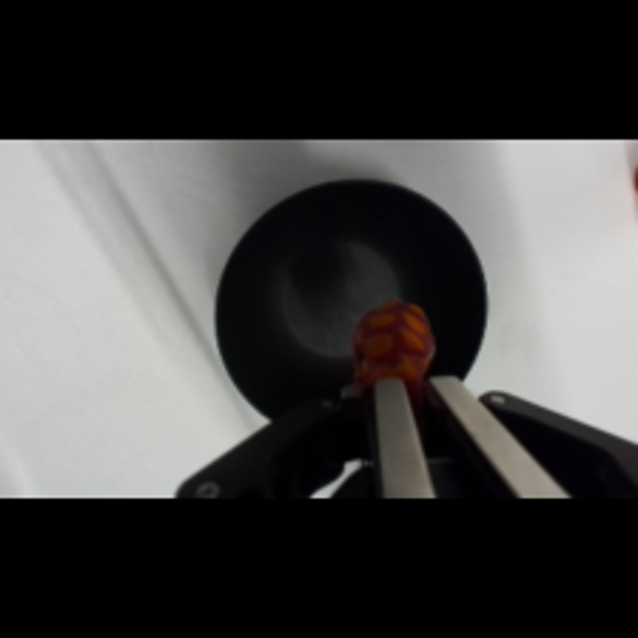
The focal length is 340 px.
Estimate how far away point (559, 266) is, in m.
0.28
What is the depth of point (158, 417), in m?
0.30
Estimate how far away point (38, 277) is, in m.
0.26
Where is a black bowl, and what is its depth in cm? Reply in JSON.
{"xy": [294, 291], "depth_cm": 27.3}
